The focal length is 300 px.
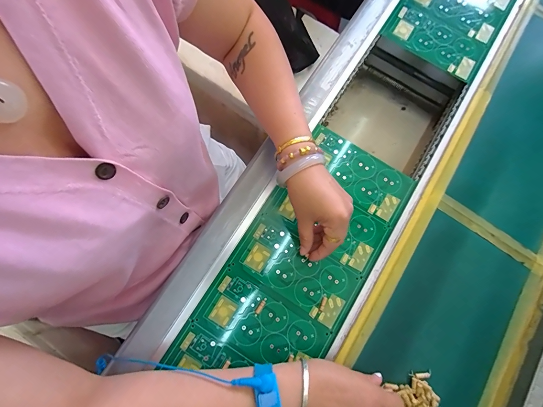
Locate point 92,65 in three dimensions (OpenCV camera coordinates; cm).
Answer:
(-12.6, -9.7, 21.1)

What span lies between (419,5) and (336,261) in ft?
1.465

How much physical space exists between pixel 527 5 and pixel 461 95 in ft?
0.665

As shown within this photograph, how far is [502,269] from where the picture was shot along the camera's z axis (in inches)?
15.54

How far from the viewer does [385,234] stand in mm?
406

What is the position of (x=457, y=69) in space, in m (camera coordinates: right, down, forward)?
(0.292, -0.210, 0.471)

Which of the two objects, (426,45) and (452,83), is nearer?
(426,45)

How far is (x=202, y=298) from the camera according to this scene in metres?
0.377

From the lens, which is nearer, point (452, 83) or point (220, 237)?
point (220, 237)

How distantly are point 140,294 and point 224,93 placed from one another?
1.520 feet

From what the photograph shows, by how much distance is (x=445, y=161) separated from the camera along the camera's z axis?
422 mm

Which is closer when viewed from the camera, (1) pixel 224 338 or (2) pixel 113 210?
(2) pixel 113 210

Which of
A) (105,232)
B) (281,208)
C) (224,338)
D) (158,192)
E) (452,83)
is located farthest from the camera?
(452,83)

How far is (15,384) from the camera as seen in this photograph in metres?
0.229

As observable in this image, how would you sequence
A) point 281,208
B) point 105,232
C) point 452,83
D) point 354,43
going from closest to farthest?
point 105,232, point 281,208, point 354,43, point 452,83

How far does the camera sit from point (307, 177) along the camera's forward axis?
0.336 metres

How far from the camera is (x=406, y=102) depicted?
1.836 ft

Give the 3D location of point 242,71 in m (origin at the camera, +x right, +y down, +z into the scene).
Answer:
(-0.036, -0.163, 0.371)

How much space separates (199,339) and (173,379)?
0.224 feet

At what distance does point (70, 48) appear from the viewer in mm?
198

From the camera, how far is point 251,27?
1.175 feet

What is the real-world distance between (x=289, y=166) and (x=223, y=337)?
22.2cm

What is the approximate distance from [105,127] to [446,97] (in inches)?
22.42
